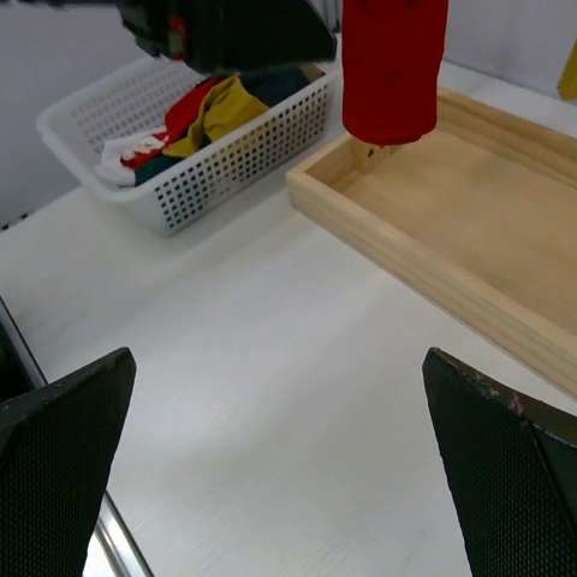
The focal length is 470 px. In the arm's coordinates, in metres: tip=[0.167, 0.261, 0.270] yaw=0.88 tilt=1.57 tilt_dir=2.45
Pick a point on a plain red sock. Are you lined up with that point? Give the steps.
Plain red sock: pixel (393, 39)
Going straight down, the gripper lands at: (336, 543)
Error right in the picture ~ 0.072 m
Error up in the picture ~ 0.235 m
Picture right, in the arm's axes = (cos(yaw), sin(yaw)) = (cos(0.88), sin(0.88)) = (0.637, 0.771)
Picture up, in the arm's axes = (-sin(yaw), cos(yaw)) = (-0.771, 0.637)
Move = error right * picture right + error up * picture up = 0.072 * (0.637, 0.771) + 0.235 * (-0.771, 0.637) = (-0.135, 0.205) m
Target = tip + move = (0.167, 0.261) + (-0.135, 0.205) = (0.032, 0.466) m
Distance to move = sqrt((-0.135)**2 + 0.205**2) = 0.245 m
Lined up (within 0.02 m)? 0.245 >= 0.02, so no
